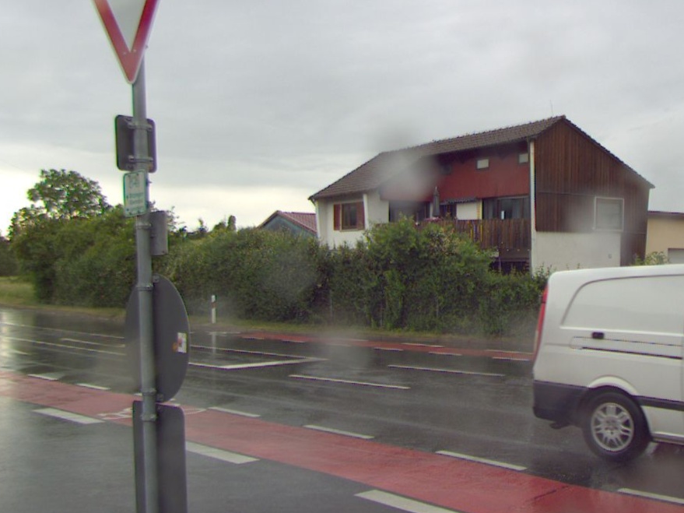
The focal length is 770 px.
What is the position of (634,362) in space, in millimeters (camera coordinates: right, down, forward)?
(2709, 936, 6833)

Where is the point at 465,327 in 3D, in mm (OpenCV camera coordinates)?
(1381, 755, 8383)

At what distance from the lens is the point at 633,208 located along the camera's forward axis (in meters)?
34.9

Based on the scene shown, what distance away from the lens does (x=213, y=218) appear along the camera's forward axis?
38706 millimetres

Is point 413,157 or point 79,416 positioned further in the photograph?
point 413,157

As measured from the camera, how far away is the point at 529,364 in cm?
768

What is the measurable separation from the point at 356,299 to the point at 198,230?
49.5 feet

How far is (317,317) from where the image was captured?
28380 millimetres

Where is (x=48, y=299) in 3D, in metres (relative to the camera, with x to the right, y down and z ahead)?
(-16.07, 2.32, 44.06)

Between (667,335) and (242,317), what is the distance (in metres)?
23.9

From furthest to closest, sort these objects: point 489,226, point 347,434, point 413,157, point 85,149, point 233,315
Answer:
point 413,157
point 489,226
point 233,315
point 347,434
point 85,149

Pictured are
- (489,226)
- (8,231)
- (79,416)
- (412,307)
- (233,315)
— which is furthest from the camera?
(8,231)

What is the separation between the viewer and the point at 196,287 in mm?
33942

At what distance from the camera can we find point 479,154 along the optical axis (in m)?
35.9

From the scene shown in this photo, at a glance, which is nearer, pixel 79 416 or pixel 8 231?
pixel 79 416

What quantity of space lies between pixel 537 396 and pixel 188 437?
3.59 m

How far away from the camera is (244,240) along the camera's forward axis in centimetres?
3156

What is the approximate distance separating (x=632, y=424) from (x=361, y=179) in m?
31.9

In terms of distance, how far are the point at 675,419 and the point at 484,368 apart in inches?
84.2

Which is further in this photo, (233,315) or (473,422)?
(233,315)

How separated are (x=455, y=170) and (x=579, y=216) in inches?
269

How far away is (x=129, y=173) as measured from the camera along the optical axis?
3684 mm

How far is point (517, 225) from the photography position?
105 ft
